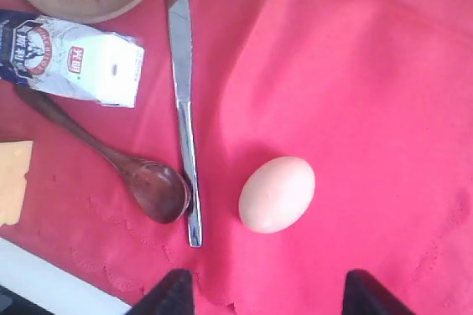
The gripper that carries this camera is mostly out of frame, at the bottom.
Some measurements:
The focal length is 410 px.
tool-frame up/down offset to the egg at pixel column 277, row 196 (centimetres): down by 2.2
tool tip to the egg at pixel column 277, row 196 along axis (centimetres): 13.6
